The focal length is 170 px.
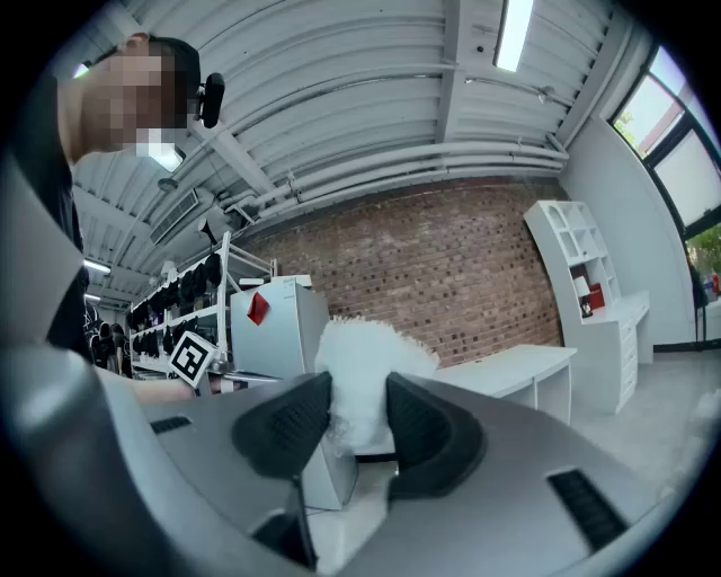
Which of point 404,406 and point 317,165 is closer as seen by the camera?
point 404,406

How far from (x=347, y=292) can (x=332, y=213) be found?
0.875 metres

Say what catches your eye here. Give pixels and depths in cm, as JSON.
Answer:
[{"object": "tuft", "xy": [366, 362], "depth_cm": 10.6}]

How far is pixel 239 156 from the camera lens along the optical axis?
109.4 cm

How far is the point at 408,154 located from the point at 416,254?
890mm

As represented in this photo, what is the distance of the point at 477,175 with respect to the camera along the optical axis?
1.520 metres

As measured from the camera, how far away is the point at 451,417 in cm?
5.5

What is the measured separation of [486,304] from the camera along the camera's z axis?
1263 mm

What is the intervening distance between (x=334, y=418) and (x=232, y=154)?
1.934 meters

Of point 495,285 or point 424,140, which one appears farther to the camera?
point 424,140

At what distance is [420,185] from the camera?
160.7 cm

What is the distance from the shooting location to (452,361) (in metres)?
1.221

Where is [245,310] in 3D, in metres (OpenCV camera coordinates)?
(-0.732, 0.135, 0.923)

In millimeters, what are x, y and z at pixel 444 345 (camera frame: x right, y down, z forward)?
(658, 459, 1259)

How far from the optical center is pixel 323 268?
5.162 feet

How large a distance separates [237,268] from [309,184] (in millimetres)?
971

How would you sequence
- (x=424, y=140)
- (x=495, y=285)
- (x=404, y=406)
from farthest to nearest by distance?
(x=424, y=140) > (x=495, y=285) > (x=404, y=406)

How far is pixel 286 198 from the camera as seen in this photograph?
1.535 metres
